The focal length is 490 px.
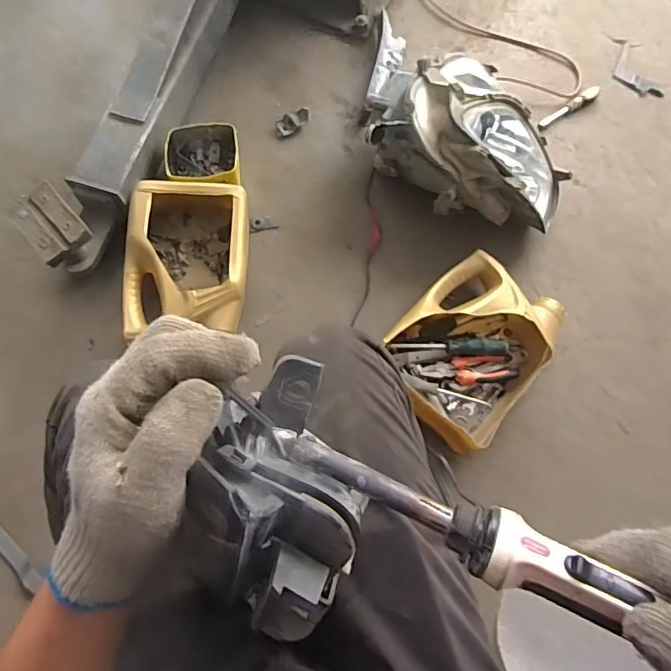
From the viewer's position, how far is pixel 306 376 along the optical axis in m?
0.25

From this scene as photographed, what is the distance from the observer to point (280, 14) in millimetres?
1038

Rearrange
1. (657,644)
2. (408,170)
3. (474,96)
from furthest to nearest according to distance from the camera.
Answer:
(408,170)
(474,96)
(657,644)

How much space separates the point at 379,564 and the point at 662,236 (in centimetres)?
90.4

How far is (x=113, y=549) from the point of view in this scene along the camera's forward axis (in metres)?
0.23

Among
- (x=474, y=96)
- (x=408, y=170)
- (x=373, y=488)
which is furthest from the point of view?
(x=408, y=170)

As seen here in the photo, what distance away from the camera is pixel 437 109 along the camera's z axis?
31.92 inches

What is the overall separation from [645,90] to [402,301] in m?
0.72

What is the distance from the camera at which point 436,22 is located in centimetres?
109.9

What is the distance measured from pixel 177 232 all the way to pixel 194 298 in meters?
0.19

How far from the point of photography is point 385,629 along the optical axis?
1.324ft

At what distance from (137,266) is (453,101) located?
1.920 ft

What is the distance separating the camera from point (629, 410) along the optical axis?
0.90 metres

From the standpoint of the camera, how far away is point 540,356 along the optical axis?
863 mm

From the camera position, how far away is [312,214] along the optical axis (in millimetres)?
939

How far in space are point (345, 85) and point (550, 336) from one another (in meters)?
0.66

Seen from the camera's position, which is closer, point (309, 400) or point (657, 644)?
point (657, 644)

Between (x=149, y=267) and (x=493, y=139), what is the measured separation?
65.7cm

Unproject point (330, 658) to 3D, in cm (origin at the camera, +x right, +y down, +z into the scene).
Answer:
(-1.1, 24.6, 41.6)

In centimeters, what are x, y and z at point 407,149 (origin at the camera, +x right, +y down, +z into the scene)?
(11.3, -32.0, 83.4)

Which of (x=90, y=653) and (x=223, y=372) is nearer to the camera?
(x=223, y=372)

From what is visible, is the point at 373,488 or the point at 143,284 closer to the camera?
the point at 373,488

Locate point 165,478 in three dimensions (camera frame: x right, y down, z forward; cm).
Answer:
(-7.5, 6.0, 21.1)
